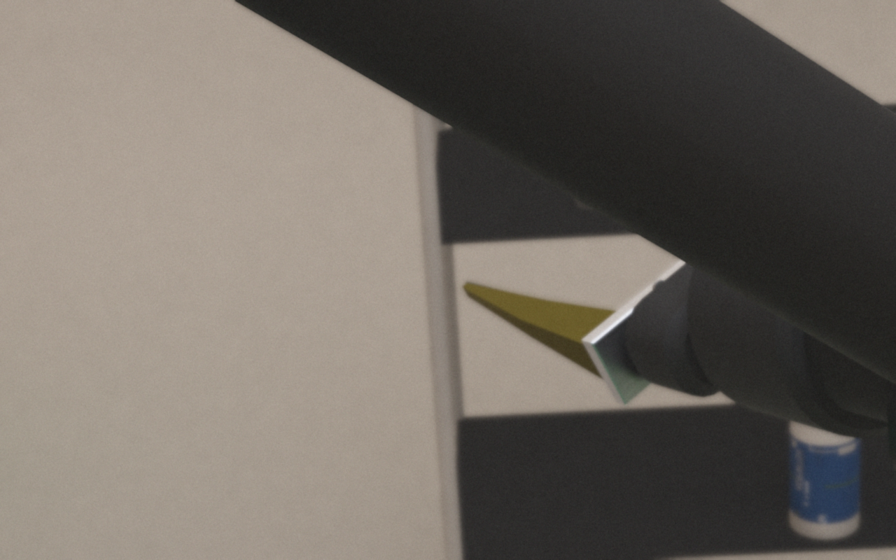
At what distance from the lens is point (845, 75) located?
13.284 ft

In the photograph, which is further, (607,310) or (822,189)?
(607,310)

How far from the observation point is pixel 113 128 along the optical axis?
13.208ft

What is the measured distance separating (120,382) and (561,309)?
234.8cm

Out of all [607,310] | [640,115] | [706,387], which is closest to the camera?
[640,115]

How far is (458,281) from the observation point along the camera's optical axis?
3193 mm

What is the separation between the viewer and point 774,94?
1.371 ft

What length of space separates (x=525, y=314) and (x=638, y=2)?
0.250 m

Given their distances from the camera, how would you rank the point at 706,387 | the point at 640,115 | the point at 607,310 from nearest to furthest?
the point at 640,115 → the point at 706,387 → the point at 607,310

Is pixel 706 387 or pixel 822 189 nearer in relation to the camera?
pixel 822 189

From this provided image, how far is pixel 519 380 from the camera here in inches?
112.04

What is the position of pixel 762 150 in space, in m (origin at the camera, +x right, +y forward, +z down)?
(0.065, 0.416, -0.027)

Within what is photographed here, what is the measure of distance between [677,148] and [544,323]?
0.224 m

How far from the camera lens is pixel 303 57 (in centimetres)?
440.4

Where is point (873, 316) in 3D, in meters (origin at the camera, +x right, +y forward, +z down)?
(0.092, 0.438, 0.008)

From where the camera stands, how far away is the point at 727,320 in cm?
54.7

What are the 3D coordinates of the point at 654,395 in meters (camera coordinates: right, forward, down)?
(0.282, 2.775, 0.159)

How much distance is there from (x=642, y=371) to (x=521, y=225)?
110.0 cm

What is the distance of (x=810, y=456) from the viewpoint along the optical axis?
176.0 centimetres

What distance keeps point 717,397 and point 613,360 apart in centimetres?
219.3

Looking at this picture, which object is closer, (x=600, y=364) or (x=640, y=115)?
(x=640, y=115)

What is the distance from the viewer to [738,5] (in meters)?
4.571

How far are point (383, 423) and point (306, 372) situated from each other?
21.1cm
